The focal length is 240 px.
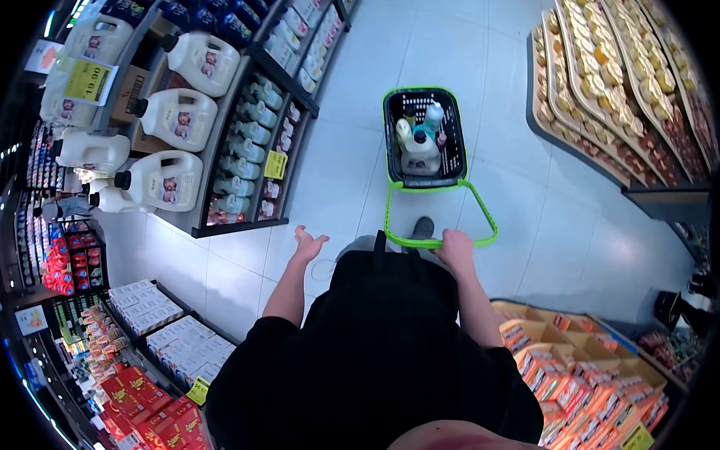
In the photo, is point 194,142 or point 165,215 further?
point 165,215

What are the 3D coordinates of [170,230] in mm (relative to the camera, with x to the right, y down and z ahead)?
(-1967, 66, 1935)

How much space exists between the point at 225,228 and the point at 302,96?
88.3 centimetres

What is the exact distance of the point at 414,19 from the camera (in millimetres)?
1334

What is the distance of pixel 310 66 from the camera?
121.0 centimetres

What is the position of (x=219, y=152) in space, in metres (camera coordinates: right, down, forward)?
(-0.551, -0.282, 0.804)

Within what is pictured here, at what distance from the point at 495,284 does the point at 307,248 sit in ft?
4.63

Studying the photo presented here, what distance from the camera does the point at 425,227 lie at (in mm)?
1445

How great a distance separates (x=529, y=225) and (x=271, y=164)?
1692 millimetres

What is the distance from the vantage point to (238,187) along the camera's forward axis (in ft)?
3.36

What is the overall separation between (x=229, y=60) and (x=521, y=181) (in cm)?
178.7

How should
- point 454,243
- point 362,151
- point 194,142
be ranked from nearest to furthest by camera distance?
point 454,243 < point 194,142 < point 362,151

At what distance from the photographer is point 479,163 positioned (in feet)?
4.70

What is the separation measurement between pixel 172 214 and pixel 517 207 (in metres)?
1.98

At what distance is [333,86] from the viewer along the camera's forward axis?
156.0 centimetres

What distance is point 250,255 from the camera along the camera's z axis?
69.20 inches

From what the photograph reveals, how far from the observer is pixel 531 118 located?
1274 mm

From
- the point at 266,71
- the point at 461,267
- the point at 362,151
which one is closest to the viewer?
the point at 461,267

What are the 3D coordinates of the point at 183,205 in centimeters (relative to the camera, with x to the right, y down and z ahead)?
(-64.9, -6.8, 71.1)

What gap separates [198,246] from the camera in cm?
187.5

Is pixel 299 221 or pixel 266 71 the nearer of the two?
pixel 266 71

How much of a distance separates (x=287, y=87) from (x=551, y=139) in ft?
5.92
